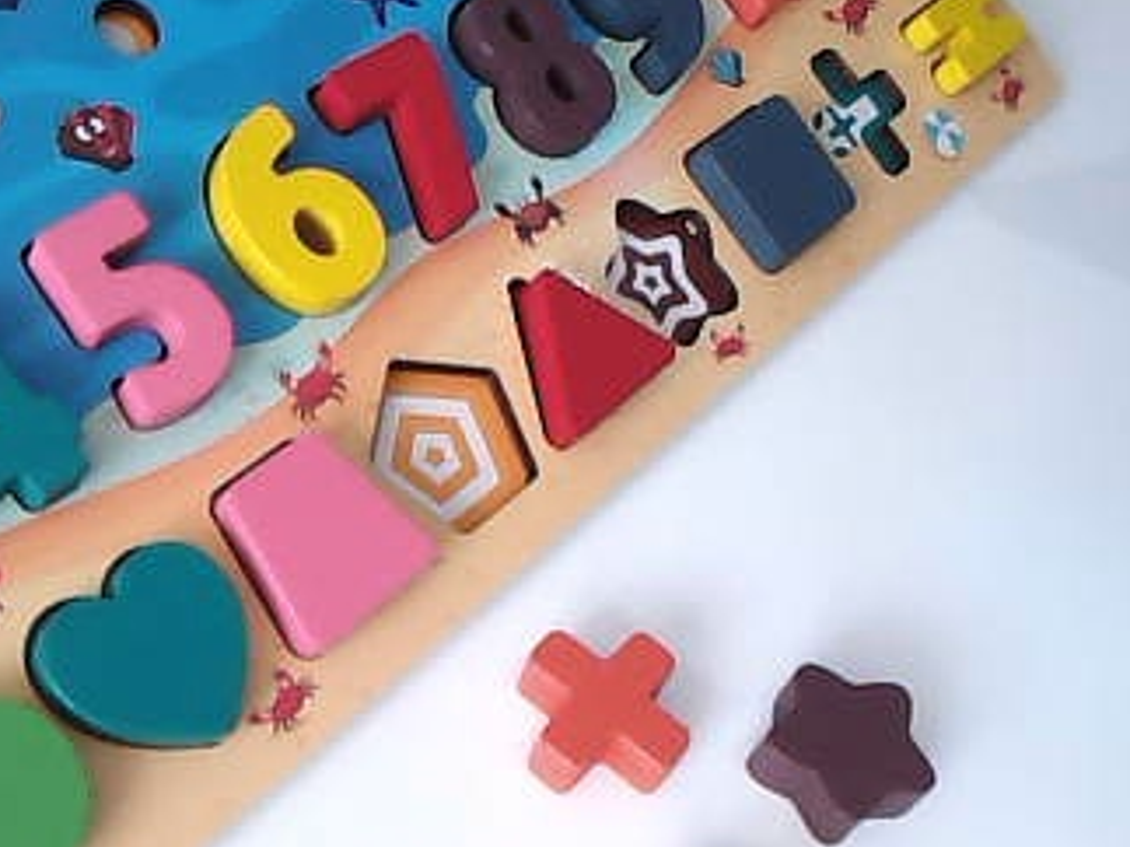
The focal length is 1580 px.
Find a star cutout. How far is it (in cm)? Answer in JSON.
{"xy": [841, 754], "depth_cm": 29.1}
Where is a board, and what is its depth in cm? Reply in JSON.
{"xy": [57, 211], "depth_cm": 27.4}
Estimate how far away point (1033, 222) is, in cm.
40.3
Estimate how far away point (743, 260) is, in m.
0.351
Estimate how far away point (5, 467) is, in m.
0.252
